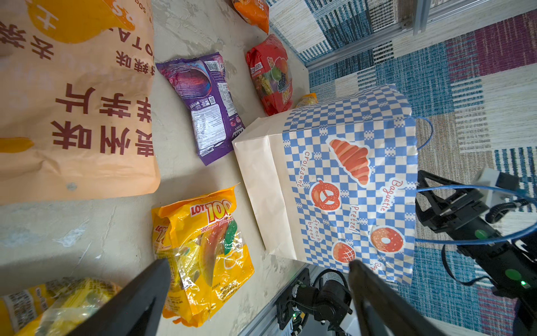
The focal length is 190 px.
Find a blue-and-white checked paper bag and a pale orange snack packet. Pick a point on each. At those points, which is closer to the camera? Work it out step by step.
Blue-and-white checked paper bag: pixel (327, 159), depth ~ 28.0 cm
Pale orange snack packet: pixel (256, 12), depth ~ 42.9 cm
Compare the depths: 28.0 < 42.9
Closer to the camera: blue-and-white checked paper bag
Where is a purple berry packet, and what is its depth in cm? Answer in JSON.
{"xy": [196, 76], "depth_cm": 30.6}
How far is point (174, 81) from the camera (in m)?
0.288
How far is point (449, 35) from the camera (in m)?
0.585
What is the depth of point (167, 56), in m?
0.302
